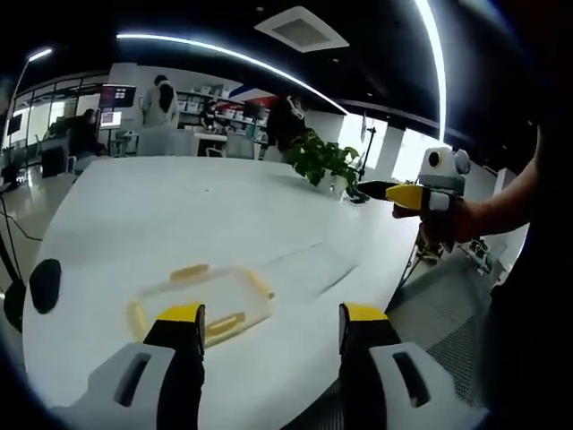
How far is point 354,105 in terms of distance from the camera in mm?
4960

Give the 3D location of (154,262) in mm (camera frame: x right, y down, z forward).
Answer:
(-203, 74, 250)

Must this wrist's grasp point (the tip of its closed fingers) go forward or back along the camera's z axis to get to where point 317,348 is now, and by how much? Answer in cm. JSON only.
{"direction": "forward", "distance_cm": 7.2}

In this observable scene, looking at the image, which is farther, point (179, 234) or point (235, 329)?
point (179, 234)

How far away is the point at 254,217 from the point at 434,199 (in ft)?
1.37

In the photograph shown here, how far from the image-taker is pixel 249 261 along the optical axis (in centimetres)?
33.2

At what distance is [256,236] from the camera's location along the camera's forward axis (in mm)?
416

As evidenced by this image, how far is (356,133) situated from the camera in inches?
211.80

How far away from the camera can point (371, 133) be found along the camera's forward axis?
7.091 feet

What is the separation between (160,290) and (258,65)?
572.3 cm

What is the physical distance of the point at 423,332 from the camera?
0.647ft

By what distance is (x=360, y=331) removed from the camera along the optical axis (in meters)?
0.08

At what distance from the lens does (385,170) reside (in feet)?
16.47

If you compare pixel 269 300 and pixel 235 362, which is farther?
pixel 269 300

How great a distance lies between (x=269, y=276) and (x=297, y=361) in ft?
0.51

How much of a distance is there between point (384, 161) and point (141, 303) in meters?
6.13

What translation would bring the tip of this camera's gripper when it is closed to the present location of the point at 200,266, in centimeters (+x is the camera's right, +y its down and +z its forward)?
(-10.7, 1.8, 11.6)

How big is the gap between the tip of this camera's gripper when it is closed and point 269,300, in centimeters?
15.3

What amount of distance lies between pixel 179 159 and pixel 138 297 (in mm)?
940

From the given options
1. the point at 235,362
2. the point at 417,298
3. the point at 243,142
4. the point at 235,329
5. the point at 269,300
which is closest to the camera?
the point at 235,362

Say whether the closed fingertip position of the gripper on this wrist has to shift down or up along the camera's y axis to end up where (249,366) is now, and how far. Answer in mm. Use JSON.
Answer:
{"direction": "down", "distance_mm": 112}

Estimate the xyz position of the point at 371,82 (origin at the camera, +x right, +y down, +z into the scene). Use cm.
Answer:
(218.5, -322.0, 333.3)

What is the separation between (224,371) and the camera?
0.14 meters

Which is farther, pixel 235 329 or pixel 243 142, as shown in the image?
pixel 243 142

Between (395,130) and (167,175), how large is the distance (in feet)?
20.37

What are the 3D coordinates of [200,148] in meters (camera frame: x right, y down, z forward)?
(-1.326, -1.142, 2.834)

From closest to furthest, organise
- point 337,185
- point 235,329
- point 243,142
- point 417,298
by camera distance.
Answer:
1. point 235,329
2. point 417,298
3. point 337,185
4. point 243,142
